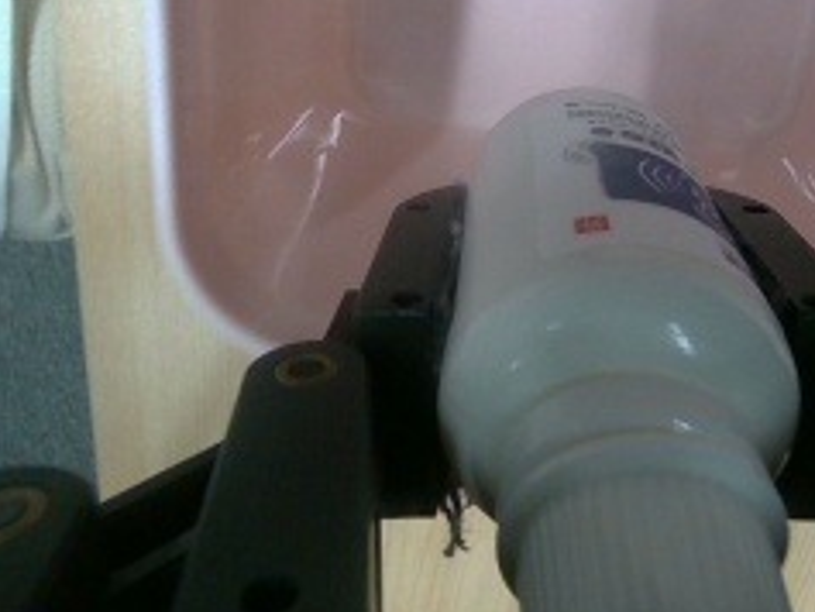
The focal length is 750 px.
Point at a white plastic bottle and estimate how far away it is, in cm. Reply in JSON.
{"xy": [620, 386], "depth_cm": 6.3}
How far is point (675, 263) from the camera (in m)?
0.070
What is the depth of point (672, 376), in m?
0.065
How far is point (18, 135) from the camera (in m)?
0.270
